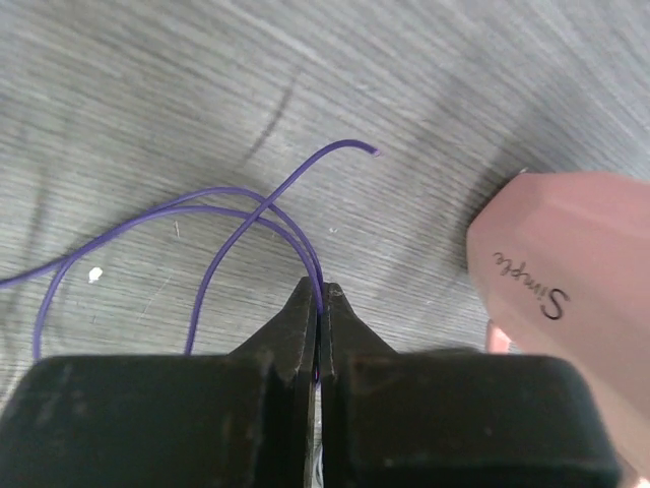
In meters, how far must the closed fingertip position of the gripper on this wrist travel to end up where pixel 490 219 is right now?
0.076

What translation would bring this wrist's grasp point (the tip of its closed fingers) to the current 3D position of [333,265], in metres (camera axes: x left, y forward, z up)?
(-0.006, 0.012, 0.009)

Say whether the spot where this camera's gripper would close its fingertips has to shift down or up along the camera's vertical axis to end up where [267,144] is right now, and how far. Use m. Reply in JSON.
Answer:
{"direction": "up", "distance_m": 0.050}

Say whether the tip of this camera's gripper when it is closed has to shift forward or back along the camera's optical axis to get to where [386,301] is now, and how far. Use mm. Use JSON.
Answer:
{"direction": "forward", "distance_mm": 33}

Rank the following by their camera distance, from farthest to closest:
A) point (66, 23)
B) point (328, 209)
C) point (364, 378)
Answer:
point (328, 209), point (66, 23), point (364, 378)

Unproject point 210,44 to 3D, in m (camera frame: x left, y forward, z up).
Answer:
(0.032, 0.110, 0.055)

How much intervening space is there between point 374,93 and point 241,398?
0.120 metres

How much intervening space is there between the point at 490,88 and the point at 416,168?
40 millimetres

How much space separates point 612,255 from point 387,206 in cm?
7.5

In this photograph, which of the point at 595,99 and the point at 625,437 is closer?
the point at 625,437

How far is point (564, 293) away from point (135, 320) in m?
0.144

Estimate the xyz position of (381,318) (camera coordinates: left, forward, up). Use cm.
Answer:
(-2.6, 18.6, -3.5)

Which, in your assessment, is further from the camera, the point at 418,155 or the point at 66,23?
the point at 418,155

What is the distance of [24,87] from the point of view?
0.100 metres

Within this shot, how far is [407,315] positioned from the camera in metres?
0.192

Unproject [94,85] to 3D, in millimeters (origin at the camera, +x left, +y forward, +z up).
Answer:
(62, 105, 42)

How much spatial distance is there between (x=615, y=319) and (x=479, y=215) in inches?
2.81

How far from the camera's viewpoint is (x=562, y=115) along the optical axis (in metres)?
0.167

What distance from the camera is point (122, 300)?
136 mm

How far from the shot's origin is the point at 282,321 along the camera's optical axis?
0.099 m

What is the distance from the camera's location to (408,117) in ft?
0.466

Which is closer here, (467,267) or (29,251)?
(29,251)

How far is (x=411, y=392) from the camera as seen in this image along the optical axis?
0.104 feet

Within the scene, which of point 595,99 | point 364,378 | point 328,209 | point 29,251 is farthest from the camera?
point 595,99

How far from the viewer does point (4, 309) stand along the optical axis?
123mm

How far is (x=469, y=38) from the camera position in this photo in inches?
5.35

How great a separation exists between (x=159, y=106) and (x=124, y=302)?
6.8 cm
